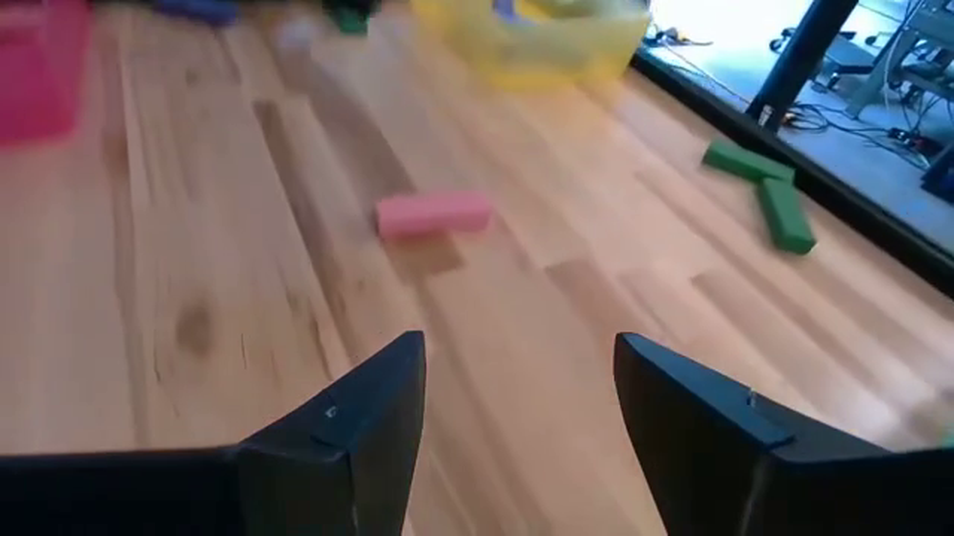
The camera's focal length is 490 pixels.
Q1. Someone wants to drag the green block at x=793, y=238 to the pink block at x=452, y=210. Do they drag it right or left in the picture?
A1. left

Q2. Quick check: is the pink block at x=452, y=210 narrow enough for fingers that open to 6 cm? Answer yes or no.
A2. yes

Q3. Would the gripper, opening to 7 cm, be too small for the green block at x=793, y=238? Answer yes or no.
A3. no

